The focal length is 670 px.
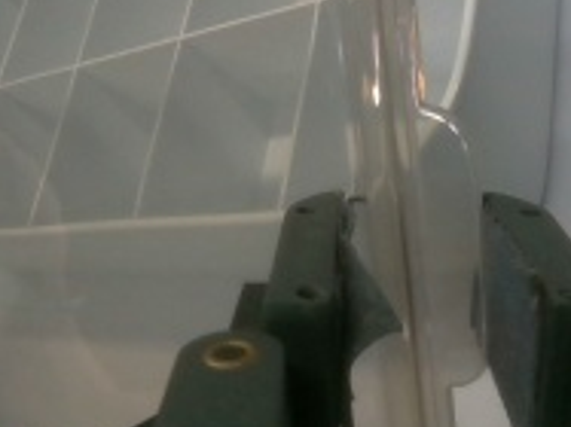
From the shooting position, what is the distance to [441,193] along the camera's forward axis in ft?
0.334

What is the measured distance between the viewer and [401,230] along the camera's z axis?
3.85 inches

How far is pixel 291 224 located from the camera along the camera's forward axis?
0.096 meters

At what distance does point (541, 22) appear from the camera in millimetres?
190

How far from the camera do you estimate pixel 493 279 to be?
9.2 cm

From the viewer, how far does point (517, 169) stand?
0.172 meters

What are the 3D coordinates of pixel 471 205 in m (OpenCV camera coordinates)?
(0.030, -0.001, 0.104)

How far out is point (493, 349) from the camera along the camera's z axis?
0.300ft

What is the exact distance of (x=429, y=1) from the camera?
0.182m

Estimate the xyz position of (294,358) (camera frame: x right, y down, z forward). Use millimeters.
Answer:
(1, 16, 76)

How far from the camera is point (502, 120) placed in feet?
0.517

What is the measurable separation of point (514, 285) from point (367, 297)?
2.0cm

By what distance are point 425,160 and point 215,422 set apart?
0.184 feet

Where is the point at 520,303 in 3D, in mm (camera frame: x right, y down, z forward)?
(29, 11, 79)
